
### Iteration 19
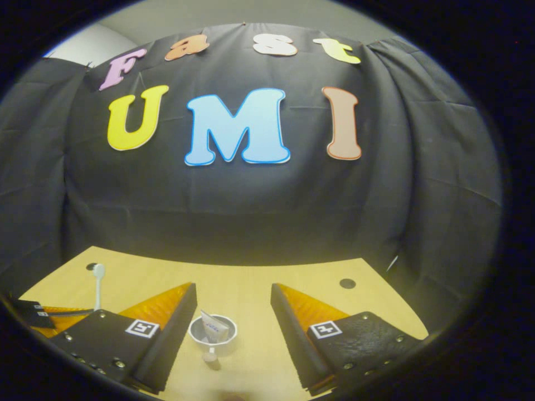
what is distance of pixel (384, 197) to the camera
60.0 cm

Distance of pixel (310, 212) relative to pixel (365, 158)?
31.6 cm

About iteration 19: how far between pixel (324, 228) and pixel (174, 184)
55.7 cm


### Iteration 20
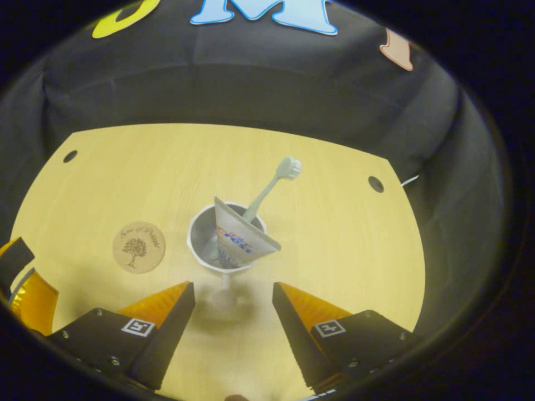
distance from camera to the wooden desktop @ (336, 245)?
28.8 cm

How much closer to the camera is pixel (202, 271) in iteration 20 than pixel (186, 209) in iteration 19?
35.8 cm

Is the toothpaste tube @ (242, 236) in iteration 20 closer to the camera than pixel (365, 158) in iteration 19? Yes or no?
yes

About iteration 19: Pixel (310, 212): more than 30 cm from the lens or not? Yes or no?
yes

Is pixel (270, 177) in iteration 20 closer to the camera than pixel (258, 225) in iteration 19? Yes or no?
yes

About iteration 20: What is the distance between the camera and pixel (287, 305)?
11.2 cm

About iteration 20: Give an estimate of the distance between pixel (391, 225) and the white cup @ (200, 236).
40.0 cm

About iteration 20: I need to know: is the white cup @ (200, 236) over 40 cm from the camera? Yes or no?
no

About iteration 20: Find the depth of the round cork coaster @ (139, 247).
20.4 cm

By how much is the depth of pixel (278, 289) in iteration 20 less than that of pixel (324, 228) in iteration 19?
46.6 cm

